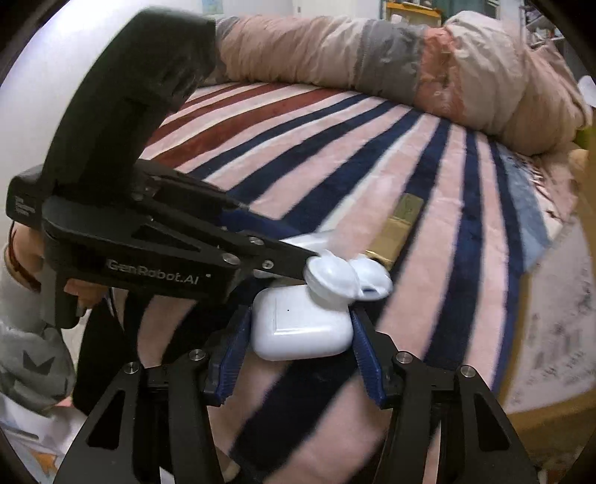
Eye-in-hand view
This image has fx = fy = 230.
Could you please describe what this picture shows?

Black grippers with blue pads are handling a small white case and a rounded white item above a bed with a striped cover, with rolled bedding at the back and a cardboard box on the right.

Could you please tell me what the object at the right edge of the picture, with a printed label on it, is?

A cardboard box

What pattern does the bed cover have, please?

Stripes

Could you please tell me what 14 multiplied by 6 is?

14 multiplied by 6 is 84.

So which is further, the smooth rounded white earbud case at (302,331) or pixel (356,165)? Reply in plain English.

Of the smooth rounded white earbud case at (302,331) and pixel (356,165), the more distant from the viewpoint is pixel (356,165).

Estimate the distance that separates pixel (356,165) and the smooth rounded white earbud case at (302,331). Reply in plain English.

The smooth rounded white earbud case at (302,331) lies at a distance from pixel (356,165) of about 20.1 centimeters.

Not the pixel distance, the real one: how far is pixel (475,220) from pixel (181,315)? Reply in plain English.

The Euclidean distance from pixel (475,220) to pixel (181,315) measures 27.7 centimeters.

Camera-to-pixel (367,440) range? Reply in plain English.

From the viewpoint of this photo, pixel (367,440) is 8.6 centimeters away.

